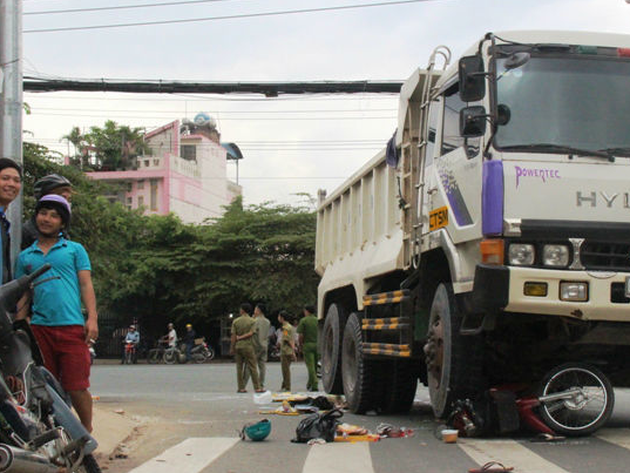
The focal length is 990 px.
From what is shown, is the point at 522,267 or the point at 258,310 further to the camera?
the point at 258,310

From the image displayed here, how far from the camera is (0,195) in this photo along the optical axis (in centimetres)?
588

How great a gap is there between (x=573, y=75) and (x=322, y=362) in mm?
7615

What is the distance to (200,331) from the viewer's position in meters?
47.8

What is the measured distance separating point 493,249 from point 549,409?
163 centimetres

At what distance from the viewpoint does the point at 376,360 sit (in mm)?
11296

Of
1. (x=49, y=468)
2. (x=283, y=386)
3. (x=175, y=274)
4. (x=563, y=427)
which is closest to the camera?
(x=49, y=468)

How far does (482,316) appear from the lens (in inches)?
304

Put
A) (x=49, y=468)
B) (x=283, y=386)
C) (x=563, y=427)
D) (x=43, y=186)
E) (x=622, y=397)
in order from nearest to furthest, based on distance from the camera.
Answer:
(x=49, y=468) → (x=43, y=186) → (x=563, y=427) → (x=622, y=397) → (x=283, y=386)

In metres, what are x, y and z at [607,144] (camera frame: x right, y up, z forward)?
(2.27, 0.71, 7.61)

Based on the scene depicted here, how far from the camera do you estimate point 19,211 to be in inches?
346

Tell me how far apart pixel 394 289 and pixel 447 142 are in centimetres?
238

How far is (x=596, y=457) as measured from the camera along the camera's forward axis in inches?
273

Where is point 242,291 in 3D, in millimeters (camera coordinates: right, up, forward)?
(-3086, -2346, 42335)

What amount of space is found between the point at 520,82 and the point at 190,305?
3670 cm

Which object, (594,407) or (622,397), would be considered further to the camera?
(622,397)

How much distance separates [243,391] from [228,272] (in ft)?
84.3

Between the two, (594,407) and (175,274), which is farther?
(175,274)

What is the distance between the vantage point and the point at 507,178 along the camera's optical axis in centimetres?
736

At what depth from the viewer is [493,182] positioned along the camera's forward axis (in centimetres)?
734

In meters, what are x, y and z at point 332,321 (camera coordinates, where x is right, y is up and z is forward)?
(0.24, -1.17, 13.73)

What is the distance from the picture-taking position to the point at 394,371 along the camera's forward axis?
11.3 meters

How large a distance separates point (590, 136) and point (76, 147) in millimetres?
65267
